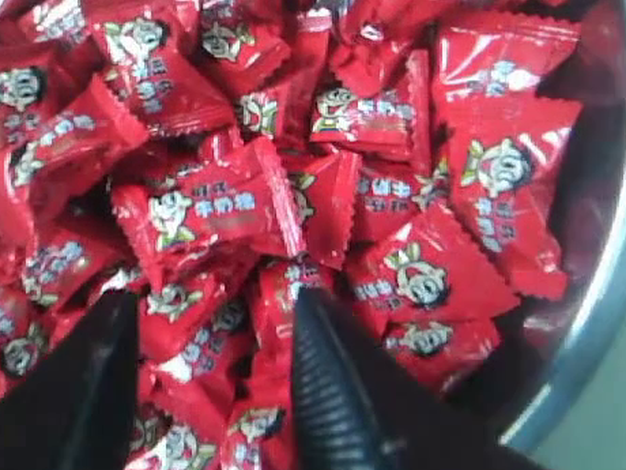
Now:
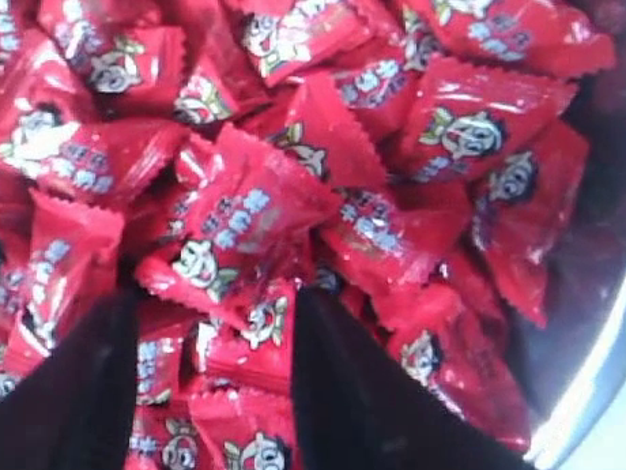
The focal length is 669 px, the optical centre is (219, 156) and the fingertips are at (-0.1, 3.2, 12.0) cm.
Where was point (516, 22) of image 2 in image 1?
[513, 217]
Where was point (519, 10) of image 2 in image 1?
[521, 209]
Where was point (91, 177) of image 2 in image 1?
[150, 93]
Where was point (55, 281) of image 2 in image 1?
[67, 138]
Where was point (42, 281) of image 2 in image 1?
[58, 132]
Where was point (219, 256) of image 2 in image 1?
[190, 216]
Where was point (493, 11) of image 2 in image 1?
[503, 197]
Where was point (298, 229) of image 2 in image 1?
[257, 246]
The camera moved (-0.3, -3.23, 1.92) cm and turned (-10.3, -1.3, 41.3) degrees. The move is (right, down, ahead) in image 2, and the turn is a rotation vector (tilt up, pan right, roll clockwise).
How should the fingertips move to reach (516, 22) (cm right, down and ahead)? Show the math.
In image 1: (513, 217)
Lens distortion: small
Without the rotation = (513, 217) rotated by (10.3, 1.3, -41.3) degrees = (462, -116)
Parallax in y = -116 - 22 = -138 px
Pixels from centre = -116 - 156 = -272 px
Depth = (focal length · move down - pixels from centre · move ahead) / parallax = (669 · (-3.23) - (-272) · 1.92) / (-138) = (-2160.87 - (-522.24)) / (-138) = -1638.63 / (-138) = 11.9 cm
Right of the camera = (x - centre x) · depth / focal length = (516 - 219) · 11.9 / 669 = 5.3 cm
Down from the camera = (y - centre y) · depth / focal length = (22 - 156) · 11.9 / 669 = -2.4 cm
From the fingertips = (right, down, depth) - fingertips = (5.3, -2.4, 11.9) - (-0.1, 3.2, 12.0) = (5.4, -5.6, -0.1) cm
Between the fingers? no
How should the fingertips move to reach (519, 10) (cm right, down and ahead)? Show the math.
In image 1: (521, 209)
Lens distortion: small
Without the rotation = (521, 209) rotated by (10.3, 1.3, -41.3) degrees = (463, -129)
Parallax in y = -129 - 10 = -139 px
Pixels from centre = -129 - 156 = -285 px
Depth = (focal length · move down - pixels from centre · move ahead) / parallax = (669 · (-3.23) - (-285) · 1.92) / (-139) = (-2160.87 - (-547.2)) / (-139) = -1613.67 / (-139) = 11.6 cm
Right of the camera = (x - centre x) · depth / focal length = (519 - 219) · 11.6 / 669 = 5.2 cm
Down from the camera = (y - centre y) · depth / focal length = (10 - 156) · 11.6 / 669 = -2.5 cm
From the fingertips = (right, down, depth) - fingertips = (5.2, -2.5, 11.6) - (-0.1, 3.2, 12.0) = (5.3, -5.7, -0.4) cm
Between the fingers? no
